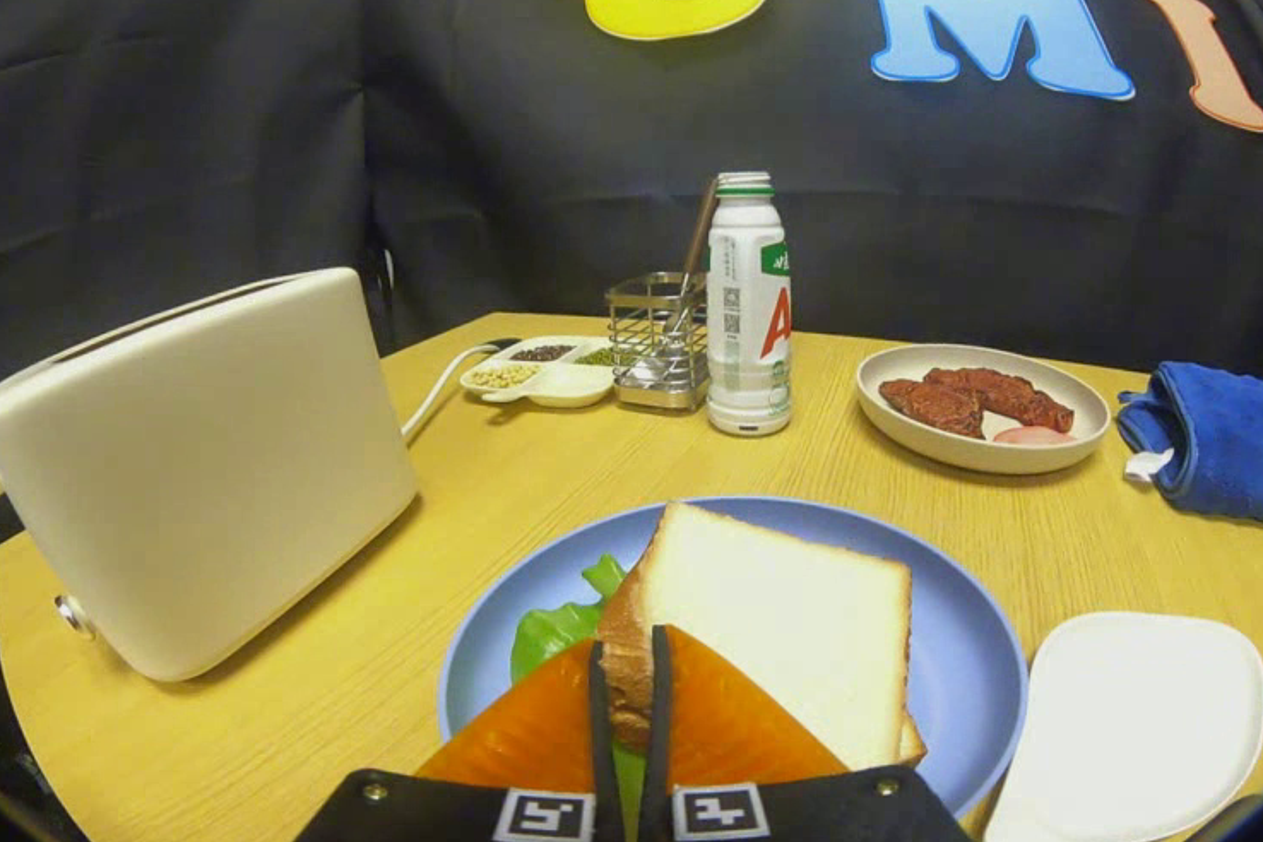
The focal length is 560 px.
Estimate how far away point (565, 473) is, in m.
0.361
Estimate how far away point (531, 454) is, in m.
0.388
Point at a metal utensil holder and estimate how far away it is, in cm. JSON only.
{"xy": [659, 329], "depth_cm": 43.4}
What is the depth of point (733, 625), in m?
0.153
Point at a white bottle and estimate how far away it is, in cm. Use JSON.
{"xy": [752, 283], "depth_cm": 34.0}
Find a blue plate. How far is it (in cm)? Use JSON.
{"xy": [964, 651], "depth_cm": 16.4}
